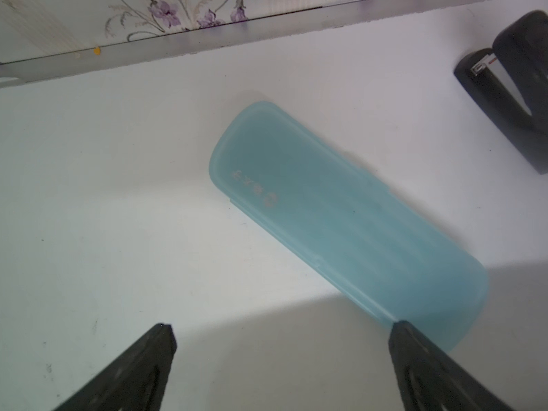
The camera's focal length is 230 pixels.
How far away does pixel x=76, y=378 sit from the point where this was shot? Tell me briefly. Around 189 millimeters.
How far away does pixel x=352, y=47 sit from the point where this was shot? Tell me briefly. Around 190 millimeters.
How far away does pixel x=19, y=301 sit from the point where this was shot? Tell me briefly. Around 196 millimeters.
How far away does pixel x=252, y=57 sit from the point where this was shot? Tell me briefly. Around 198 millimeters.
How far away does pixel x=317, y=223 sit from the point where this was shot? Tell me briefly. Around 169 millimeters.
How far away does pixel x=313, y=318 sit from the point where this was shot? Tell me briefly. Around 176 millimeters.
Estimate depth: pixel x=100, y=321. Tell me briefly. Roughly 190 millimeters from the viewpoint.
